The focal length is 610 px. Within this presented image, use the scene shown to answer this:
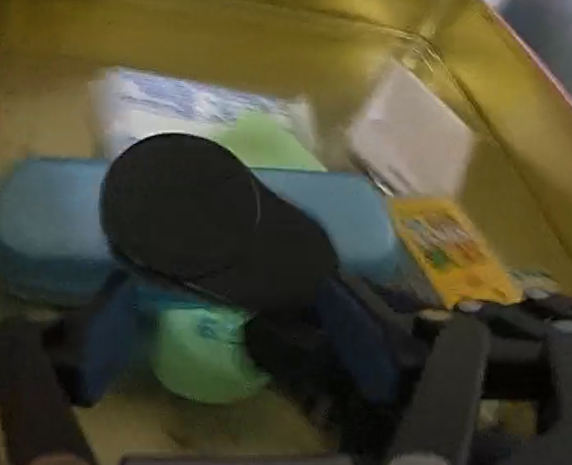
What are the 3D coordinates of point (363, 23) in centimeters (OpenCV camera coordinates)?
(5.4, -13.8, 38.7)

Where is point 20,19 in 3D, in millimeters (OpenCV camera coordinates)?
(-136, -106, 274)

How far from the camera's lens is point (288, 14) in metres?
0.363

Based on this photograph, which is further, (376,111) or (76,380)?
(376,111)

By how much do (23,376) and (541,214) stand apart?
315 mm

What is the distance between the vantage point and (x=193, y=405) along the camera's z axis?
7.36 inches

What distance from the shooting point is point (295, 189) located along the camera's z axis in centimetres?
21.3

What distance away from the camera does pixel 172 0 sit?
32.7cm

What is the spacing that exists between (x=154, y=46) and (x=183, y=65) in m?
0.020

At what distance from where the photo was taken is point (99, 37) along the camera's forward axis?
292 mm

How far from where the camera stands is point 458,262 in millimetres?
245

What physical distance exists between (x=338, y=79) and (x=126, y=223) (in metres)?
0.246

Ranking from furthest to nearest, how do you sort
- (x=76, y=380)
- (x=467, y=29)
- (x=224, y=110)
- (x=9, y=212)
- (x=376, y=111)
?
1. (x=467, y=29)
2. (x=376, y=111)
3. (x=224, y=110)
4. (x=9, y=212)
5. (x=76, y=380)

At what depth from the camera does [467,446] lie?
2.68 inches

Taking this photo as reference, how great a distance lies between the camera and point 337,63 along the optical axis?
36.3cm

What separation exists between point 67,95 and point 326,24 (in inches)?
7.34

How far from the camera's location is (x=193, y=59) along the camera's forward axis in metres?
0.314

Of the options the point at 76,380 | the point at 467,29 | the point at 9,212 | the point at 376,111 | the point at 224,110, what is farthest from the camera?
the point at 467,29

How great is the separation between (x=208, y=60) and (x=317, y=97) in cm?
6.4

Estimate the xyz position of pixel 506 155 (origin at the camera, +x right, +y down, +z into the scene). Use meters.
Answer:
(0.138, -0.045, 0.359)

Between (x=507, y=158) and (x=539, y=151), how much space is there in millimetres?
27

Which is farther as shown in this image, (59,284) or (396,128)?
(396,128)

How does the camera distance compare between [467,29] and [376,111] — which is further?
[467,29]
